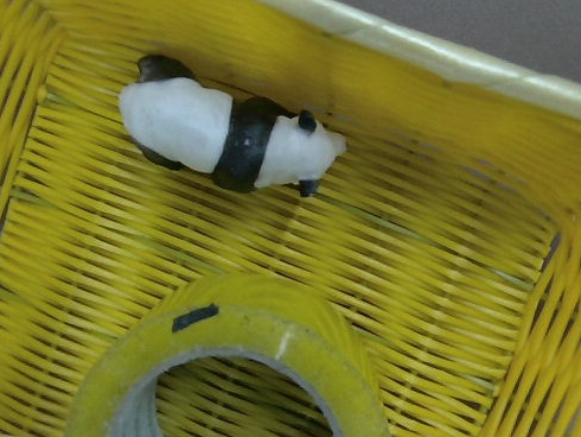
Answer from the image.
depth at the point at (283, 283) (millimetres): 216
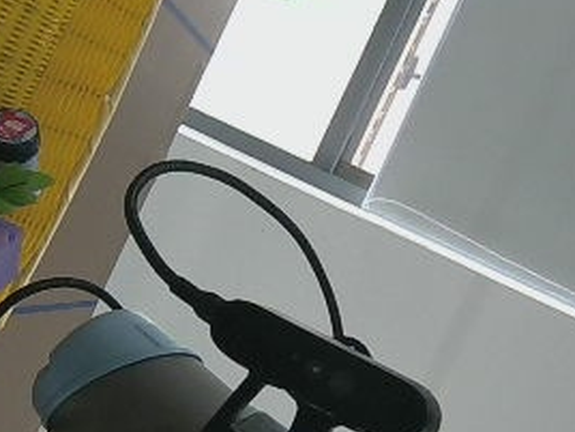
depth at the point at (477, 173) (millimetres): 2619
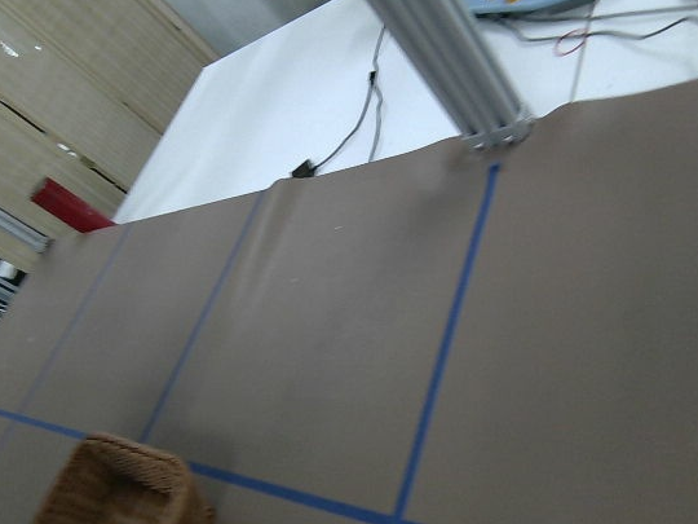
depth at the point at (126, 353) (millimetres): 887
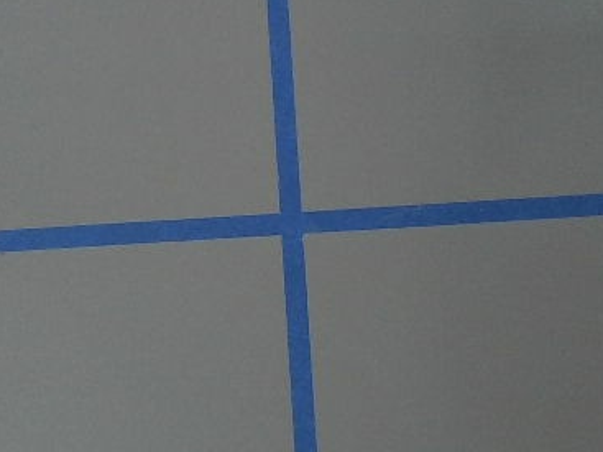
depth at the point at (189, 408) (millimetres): 351
